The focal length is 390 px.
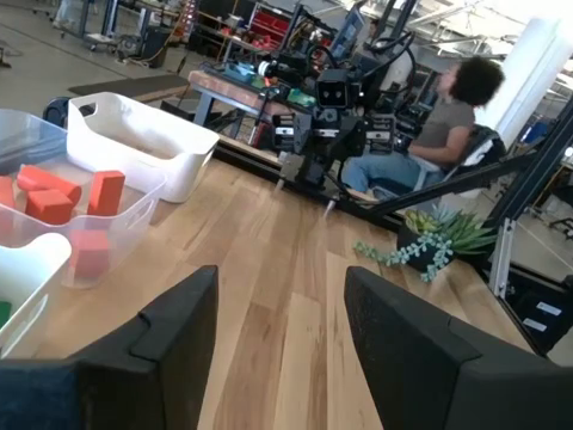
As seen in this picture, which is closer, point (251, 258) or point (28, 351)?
point (28, 351)

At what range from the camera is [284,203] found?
70.0 cm

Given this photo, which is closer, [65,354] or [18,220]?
[65,354]

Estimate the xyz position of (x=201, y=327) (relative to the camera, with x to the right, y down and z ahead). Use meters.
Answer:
(-0.018, 0.024, 0.079)

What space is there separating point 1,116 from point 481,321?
671 millimetres

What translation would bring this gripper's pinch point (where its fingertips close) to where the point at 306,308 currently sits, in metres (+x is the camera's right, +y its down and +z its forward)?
(0.021, 0.086, 0.329)

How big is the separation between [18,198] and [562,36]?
3.914 metres

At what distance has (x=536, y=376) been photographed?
0.164 feet

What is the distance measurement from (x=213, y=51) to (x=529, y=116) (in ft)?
9.903

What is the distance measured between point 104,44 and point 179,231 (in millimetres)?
4661

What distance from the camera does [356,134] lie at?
1.925 feet

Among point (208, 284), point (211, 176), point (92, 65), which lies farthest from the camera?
point (92, 65)

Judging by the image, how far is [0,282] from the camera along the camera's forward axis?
10.22 inches

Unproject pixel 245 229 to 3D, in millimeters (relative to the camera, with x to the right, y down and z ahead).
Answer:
(-60, 21, 550)

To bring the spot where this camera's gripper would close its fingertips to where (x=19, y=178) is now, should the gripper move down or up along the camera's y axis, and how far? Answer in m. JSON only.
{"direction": "up", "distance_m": 0.060}

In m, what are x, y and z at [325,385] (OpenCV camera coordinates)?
(0.034, 0.152, 0.348)

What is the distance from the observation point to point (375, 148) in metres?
0.586

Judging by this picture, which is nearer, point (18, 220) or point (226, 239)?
point (18, 220)

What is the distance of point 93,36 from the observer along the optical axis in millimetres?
4295

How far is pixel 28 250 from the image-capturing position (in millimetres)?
251

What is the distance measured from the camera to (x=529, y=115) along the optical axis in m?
3.368

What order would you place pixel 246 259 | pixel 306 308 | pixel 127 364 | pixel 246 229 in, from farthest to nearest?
pixel 246 229 → pixel 246 259 → pixel 306 308 → pixel 127 364

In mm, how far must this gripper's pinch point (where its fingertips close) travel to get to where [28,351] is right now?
225

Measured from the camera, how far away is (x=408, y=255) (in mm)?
634

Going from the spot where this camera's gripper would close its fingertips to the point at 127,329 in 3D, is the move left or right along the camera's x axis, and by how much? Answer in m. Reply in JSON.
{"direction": "left", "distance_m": 0.029}

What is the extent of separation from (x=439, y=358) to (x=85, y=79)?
4286mm

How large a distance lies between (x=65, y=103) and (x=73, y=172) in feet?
0.523
